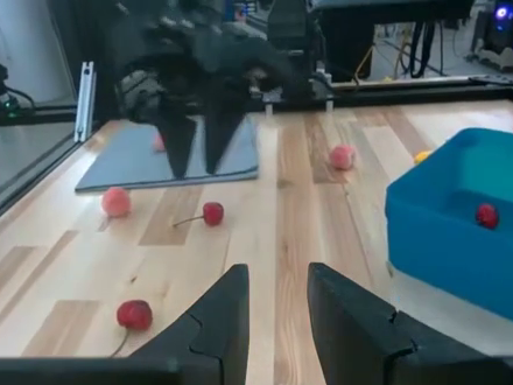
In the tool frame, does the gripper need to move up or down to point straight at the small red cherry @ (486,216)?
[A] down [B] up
A

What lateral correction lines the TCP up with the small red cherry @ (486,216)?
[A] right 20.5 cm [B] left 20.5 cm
A

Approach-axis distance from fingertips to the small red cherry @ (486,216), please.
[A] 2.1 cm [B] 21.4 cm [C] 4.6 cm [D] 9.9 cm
B

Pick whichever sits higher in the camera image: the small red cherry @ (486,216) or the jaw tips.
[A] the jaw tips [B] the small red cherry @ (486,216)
B

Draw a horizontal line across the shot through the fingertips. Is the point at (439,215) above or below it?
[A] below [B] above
B

